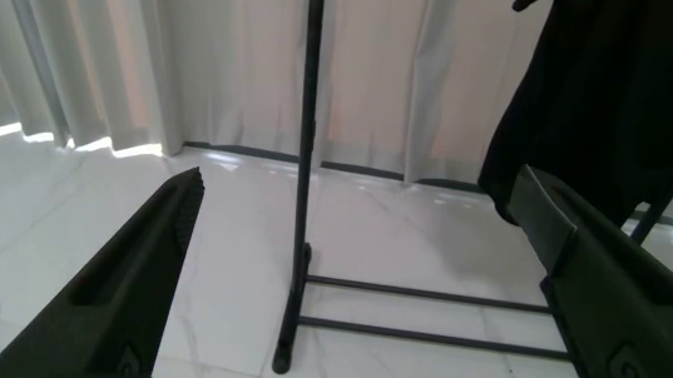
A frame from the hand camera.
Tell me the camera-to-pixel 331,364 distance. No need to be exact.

3 feet

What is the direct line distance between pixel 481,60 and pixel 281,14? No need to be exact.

2 feet

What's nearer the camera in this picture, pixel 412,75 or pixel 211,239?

Pixel 211,239

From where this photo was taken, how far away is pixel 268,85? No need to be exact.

5 feet

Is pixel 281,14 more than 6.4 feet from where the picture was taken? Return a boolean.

False

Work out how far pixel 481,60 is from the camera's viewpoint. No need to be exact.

5 feet

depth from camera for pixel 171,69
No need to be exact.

5 feet

